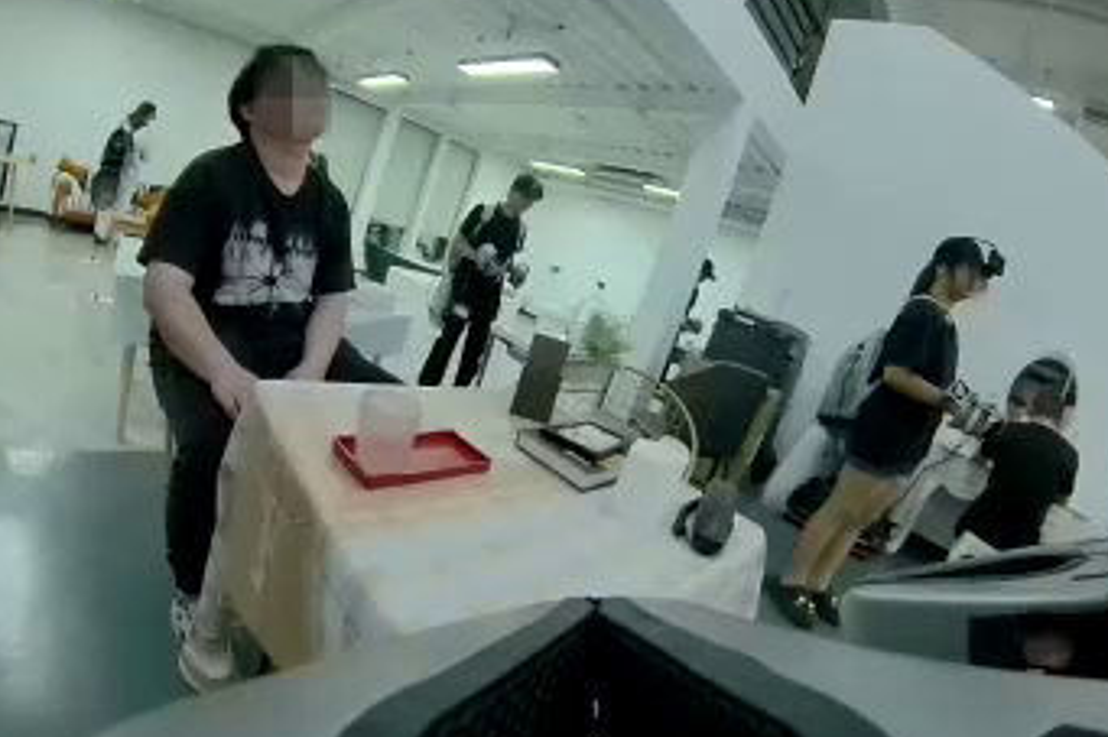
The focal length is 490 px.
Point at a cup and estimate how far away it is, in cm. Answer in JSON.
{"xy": [385, 426], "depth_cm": 54.1}
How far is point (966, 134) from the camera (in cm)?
277.2
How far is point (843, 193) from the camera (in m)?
3.26
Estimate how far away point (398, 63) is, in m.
4.54
